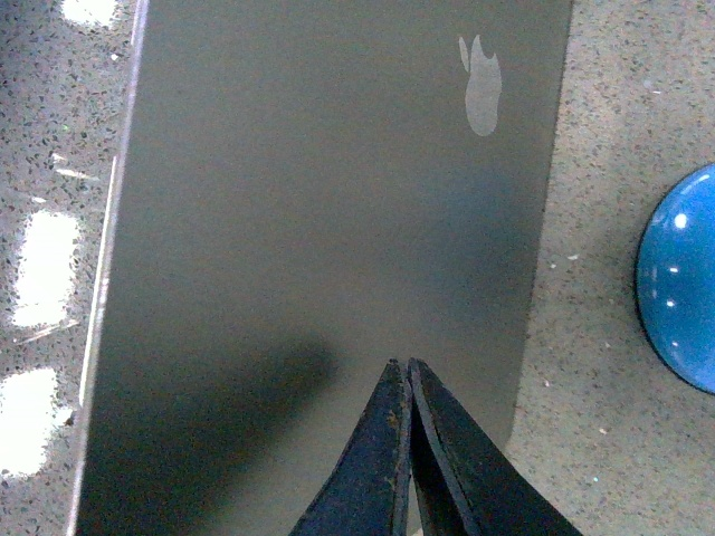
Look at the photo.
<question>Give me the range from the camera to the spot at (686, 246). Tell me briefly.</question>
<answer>From where the picture was taken, the spot at (686, 246) is about 23.1 cm away.</answer>
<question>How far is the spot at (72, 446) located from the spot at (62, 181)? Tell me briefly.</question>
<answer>The spot at (72, 446) and the spot at (62, 181) sit about 12.8 cm from each other.</answer>
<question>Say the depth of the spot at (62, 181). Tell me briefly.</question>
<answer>The spot at (62, 181) sits 21.2 cm from the camera.</answer>
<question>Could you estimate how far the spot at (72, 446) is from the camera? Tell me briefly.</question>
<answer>The estimated depth of the spot at (72, 446) from the camera is 21.3 cm.</answer>
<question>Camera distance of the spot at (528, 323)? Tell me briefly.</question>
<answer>In this image, the depth of the spot at (528, 323) is roughly 23.9 cm.</answer>
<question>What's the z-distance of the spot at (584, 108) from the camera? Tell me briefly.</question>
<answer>Looking through the camera, the spot at (584, 108) is about 24.2 cm away.</answer>
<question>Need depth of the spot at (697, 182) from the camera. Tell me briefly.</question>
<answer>The distance between the lens and the spot at (697, 182) is 23.8 cm.</answer>
